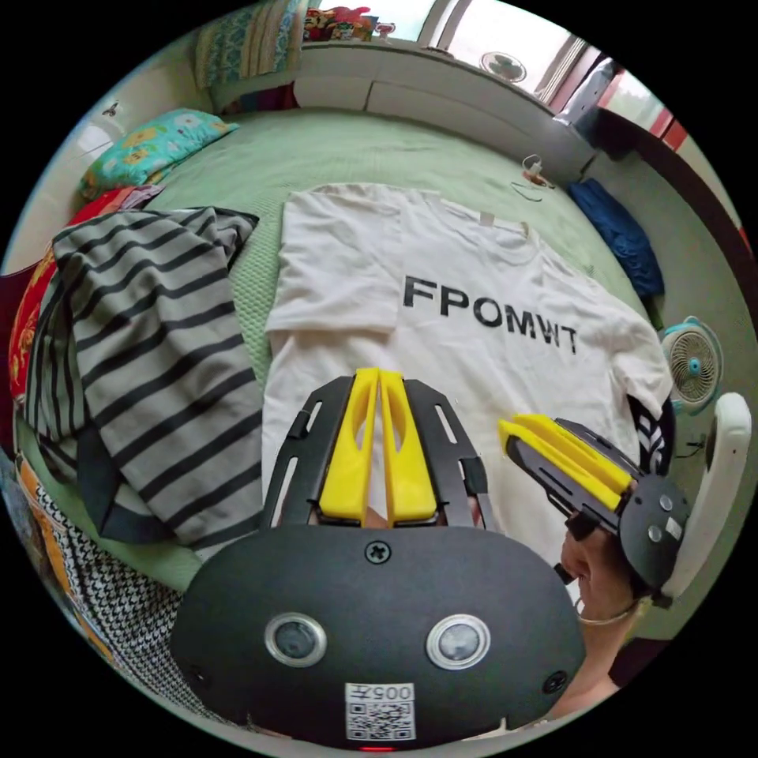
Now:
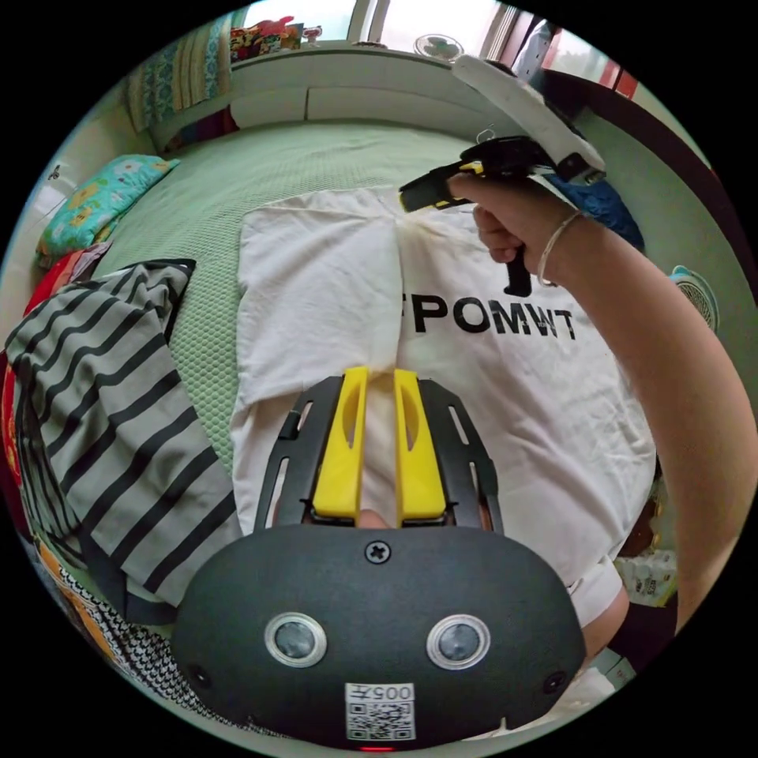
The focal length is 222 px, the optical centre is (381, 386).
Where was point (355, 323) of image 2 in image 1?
[393, 297]
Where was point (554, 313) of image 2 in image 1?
[560, 327]
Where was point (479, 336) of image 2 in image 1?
[491, 330]
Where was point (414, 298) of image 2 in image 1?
[443, 288]
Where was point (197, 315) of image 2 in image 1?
[256, 262]
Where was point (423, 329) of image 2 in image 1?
[446, 314]
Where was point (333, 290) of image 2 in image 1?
[379, 268]
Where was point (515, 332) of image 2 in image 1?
[523, 334]
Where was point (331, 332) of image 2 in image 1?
[372, 299]
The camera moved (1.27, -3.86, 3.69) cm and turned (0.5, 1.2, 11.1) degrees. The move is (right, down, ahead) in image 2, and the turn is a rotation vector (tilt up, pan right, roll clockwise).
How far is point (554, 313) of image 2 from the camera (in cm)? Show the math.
Same point in image 1: (560, 327)
Lens distortion: too large to triangulate
Depth ≈ 23.9 cm
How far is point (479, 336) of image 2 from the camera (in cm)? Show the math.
Same point in image 1: (491, 330)
Lens distortion: too large to triangulate
Depth ≈ 21.1 cm
